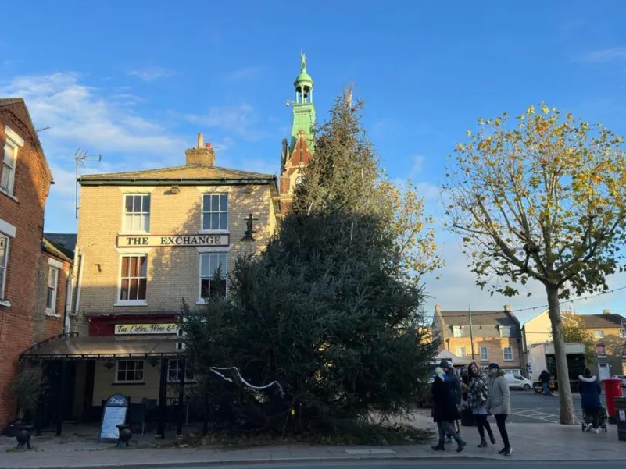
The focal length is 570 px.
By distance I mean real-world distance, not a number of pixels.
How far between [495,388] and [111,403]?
9.60 meters

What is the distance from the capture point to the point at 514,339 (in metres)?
69.3

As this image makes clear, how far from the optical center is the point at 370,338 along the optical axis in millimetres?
13701

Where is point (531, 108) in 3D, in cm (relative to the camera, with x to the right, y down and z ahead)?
(672, -388, 1796)

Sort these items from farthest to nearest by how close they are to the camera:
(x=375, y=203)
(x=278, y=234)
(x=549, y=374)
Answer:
1. (x=549, y=374)
2. (x=375, y=203)
3. (x=278, y=234)

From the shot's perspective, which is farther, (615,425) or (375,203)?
(375,203)

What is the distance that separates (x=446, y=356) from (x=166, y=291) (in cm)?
1647

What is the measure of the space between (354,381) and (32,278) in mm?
11005

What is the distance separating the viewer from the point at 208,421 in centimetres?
1520

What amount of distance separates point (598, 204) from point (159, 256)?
15.3 metres

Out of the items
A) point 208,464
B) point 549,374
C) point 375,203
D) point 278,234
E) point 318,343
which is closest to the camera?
point 208,464

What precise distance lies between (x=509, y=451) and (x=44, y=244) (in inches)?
611

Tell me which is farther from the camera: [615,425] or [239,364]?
[615,425]

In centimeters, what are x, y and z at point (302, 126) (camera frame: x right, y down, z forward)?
(-83, -866, 4590)

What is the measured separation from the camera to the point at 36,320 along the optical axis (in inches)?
722

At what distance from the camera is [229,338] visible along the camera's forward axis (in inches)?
519

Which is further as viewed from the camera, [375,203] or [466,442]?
[375,203]

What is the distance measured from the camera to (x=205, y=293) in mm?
21544

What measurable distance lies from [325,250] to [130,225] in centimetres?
1027

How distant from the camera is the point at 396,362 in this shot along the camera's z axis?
1355cm

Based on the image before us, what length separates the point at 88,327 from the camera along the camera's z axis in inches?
836

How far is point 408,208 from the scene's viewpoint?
27386 millimetres

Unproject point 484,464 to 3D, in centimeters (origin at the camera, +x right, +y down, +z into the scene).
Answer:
(324, 435, 1080)
